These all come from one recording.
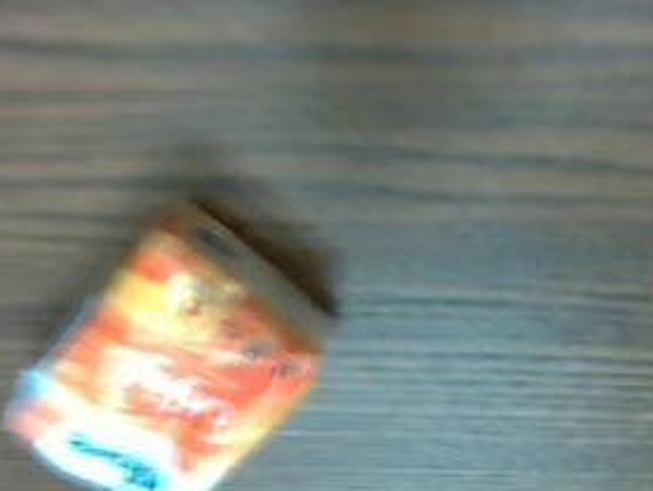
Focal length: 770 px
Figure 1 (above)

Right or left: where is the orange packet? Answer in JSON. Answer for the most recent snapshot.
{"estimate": "left"}
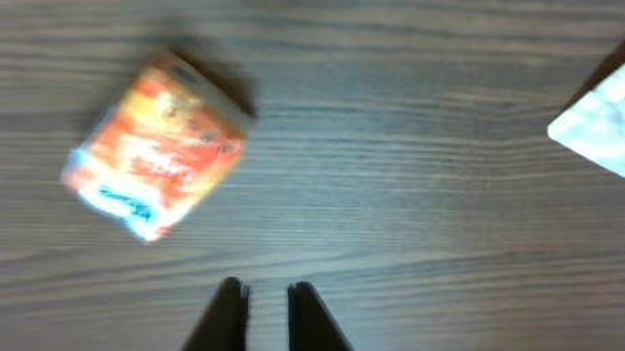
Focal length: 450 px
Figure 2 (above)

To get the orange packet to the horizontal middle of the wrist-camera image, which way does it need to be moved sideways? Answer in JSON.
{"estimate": "right"}
